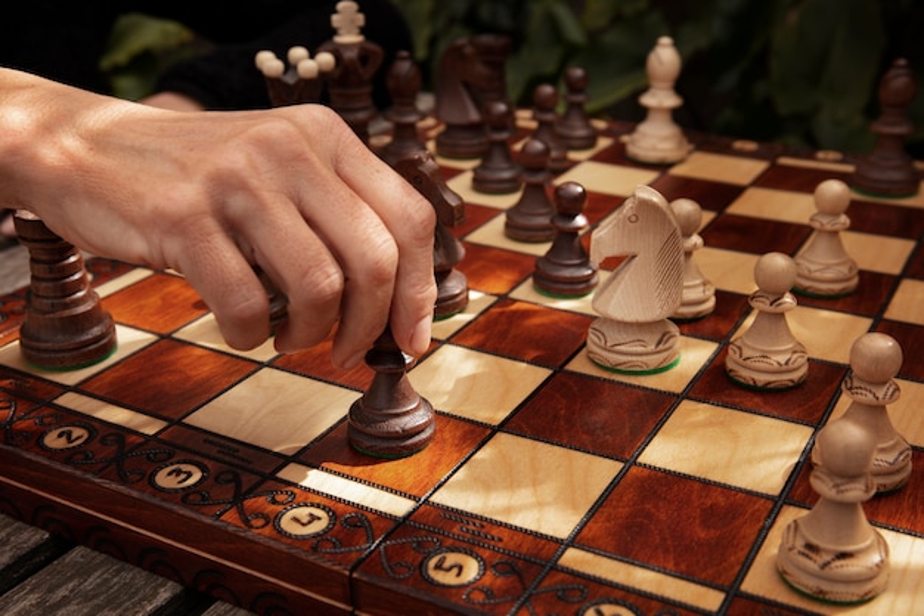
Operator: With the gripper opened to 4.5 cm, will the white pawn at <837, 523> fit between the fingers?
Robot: Yep.
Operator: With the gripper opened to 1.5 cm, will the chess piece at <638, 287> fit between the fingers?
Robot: Nope.
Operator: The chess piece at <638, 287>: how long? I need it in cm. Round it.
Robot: 6
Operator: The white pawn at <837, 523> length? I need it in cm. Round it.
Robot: 5
